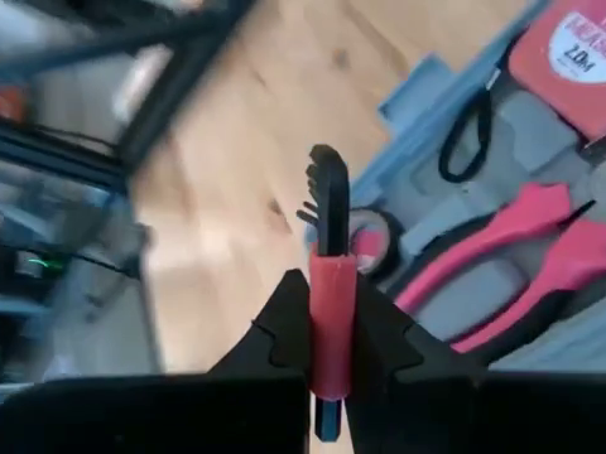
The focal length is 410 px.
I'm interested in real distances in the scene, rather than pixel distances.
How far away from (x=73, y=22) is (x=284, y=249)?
1.028ft

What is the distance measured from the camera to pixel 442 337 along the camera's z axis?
7.14 inches

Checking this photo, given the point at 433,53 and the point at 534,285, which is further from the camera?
the point at 433,53

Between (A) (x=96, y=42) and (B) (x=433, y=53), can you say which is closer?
(B) (x=433, y=53)

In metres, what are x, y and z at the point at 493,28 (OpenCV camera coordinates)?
(0.098, -0.103, 0.216)

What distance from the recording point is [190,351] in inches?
12.75

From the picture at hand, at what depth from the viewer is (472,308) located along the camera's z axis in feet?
0.575

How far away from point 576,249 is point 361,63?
7.00 inches

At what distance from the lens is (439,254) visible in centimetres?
18.9

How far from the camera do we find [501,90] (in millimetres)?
191

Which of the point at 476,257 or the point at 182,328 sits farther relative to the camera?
the point at 182,328

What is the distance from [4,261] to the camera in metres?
0.556

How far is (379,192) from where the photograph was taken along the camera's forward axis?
0.228 meters

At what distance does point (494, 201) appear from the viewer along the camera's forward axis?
7.23 inches

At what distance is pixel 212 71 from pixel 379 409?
40.1cm

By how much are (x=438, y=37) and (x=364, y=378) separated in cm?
22.3

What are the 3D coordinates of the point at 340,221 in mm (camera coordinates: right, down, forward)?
(7, -1, 80)

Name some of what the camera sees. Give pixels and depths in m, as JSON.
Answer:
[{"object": "open case", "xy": [437, 93], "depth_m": 0.210}]
